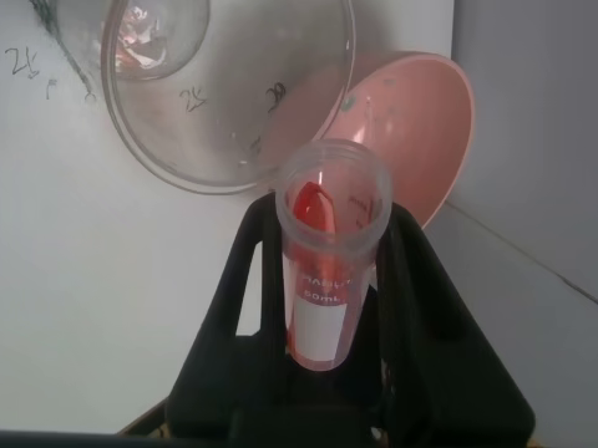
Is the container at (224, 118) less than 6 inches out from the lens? No
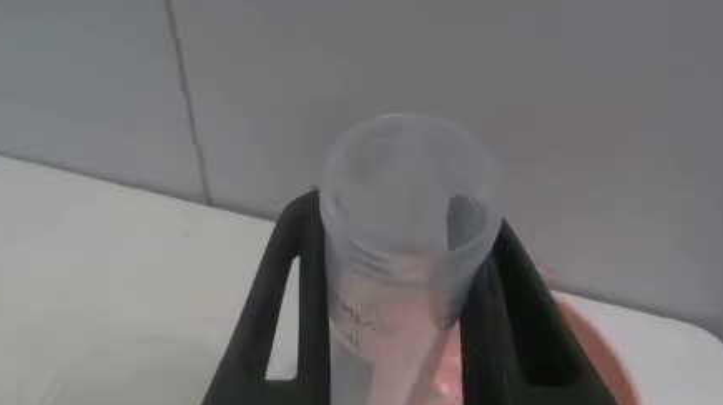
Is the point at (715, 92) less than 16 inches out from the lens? Yes
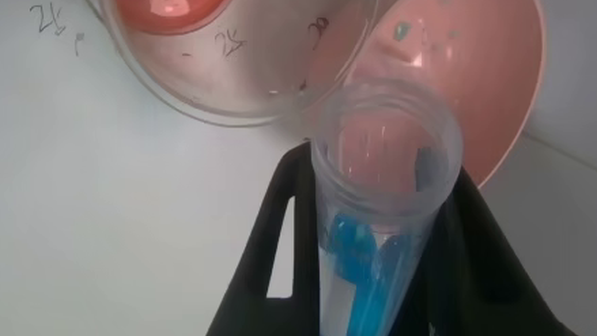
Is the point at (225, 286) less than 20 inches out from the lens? Yes
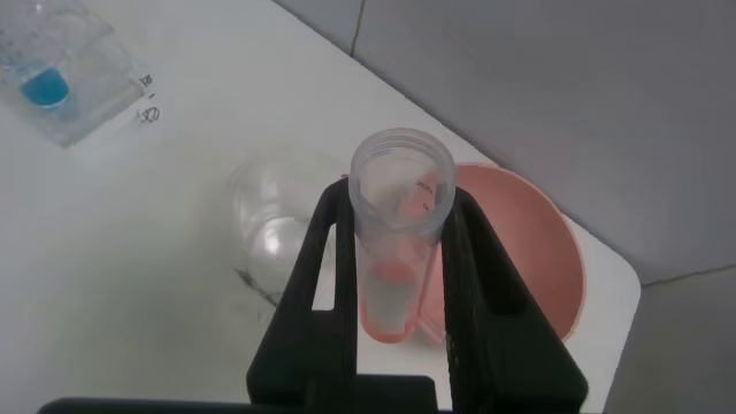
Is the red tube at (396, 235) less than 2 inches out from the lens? No
